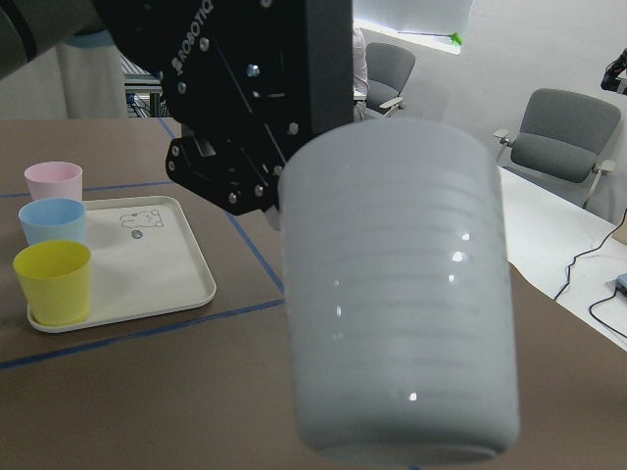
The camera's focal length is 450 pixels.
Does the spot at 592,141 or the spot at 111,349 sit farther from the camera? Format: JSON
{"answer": "spot at 592,141"}
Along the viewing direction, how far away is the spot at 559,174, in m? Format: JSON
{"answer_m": 2.40}
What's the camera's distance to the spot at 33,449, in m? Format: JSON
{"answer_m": 0.40}
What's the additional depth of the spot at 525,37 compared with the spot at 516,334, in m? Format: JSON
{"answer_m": 2.03}
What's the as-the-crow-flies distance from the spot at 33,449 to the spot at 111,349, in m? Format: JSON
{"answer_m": 0.13}
